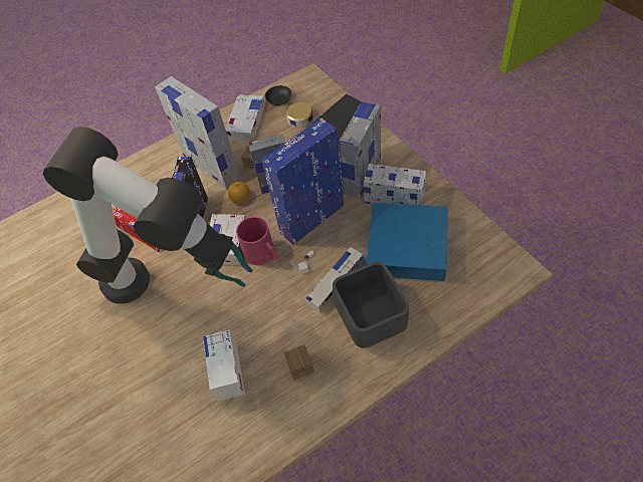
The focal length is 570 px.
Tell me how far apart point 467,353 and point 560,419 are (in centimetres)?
40.5

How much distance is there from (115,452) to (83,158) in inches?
25.98

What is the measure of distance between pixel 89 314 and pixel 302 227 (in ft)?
1.966

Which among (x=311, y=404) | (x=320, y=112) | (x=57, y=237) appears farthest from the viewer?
(x=320, y=112)

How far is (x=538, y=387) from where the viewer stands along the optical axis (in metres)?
2.187

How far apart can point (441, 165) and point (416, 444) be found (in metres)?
1.402

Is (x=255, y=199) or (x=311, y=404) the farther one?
(x=255, y=199)

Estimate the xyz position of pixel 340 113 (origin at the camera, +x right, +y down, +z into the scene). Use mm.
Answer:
(58, -393, 1752)

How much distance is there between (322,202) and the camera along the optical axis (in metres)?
1.511

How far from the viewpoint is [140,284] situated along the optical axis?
1469 mm

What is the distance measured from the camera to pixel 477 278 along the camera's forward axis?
4.690 feet

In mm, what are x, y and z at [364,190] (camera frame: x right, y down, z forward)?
(117, -139, 1553)

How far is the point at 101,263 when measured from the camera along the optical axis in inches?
52.72

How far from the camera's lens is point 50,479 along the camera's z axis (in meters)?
1.238

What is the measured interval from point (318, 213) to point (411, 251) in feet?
0.906

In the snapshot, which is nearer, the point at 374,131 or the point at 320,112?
the point at 374,131

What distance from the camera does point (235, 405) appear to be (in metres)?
1.297

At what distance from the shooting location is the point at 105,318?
1.459 m

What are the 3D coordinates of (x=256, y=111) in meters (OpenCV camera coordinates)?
(-0.206, -0.411, 1.803)

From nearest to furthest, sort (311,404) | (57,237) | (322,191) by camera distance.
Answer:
(311,404) → (322,191) → (57,237)

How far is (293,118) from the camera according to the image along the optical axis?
177.4cm

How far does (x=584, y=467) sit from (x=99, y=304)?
5.657 feet

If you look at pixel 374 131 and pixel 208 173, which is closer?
pixel 374 131
